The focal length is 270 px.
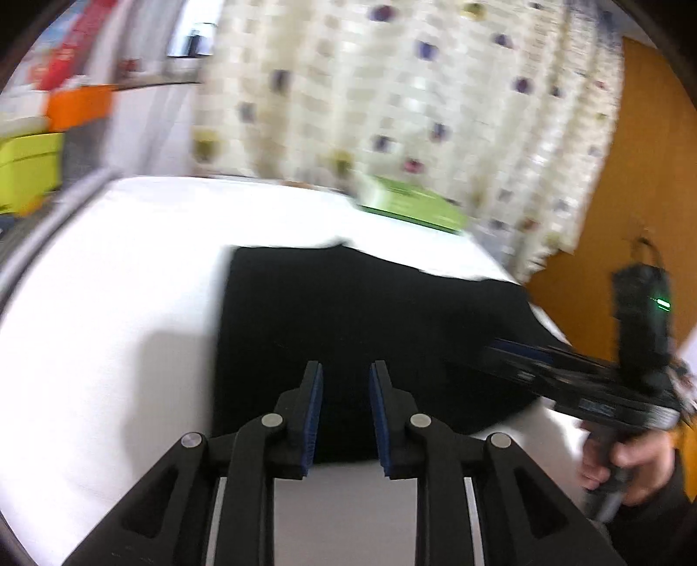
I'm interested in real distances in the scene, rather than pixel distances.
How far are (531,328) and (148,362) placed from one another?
414mm

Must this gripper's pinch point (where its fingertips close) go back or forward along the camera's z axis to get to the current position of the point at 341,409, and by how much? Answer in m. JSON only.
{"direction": "forward", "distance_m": 0.030}

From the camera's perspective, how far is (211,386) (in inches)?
5.94

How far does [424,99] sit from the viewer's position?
46.6 centimetres

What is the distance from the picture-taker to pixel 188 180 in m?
0.38

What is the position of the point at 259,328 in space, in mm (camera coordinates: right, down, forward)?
(-62, 21, 189)

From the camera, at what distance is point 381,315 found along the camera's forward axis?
240 mm

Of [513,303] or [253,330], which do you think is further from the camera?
[513,303]

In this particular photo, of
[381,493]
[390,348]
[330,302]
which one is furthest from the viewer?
[330,302]

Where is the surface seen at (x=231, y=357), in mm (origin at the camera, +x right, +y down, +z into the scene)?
(-75, 38, 165)

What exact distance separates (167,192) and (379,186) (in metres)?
0.37

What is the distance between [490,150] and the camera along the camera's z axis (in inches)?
23.67

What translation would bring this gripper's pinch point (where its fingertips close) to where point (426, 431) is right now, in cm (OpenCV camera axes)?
(2.6, 0.6, -5.9)

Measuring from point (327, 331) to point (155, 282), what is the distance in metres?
0.16

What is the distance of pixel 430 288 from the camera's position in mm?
296

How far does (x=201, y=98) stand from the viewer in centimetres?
32.2

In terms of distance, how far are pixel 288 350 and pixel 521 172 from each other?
863 millimetres

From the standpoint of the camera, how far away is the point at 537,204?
0.73m

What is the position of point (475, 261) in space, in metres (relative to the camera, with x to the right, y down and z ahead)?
(0.245, -0.071, 0.454)

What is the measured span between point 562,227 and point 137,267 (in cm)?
116.4

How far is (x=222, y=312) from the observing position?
189mm

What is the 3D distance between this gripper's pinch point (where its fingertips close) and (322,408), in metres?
0.04

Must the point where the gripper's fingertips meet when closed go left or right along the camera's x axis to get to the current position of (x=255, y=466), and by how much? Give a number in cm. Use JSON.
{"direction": "left", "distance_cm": 2.3}

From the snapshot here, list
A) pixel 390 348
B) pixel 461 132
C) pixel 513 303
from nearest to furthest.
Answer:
pixel 390 348 < pixel 513 303 < pixel 461 132

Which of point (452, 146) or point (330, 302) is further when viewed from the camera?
point (452, 146)

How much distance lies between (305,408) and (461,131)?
0.75 metres

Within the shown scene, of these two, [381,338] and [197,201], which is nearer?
[381,338]
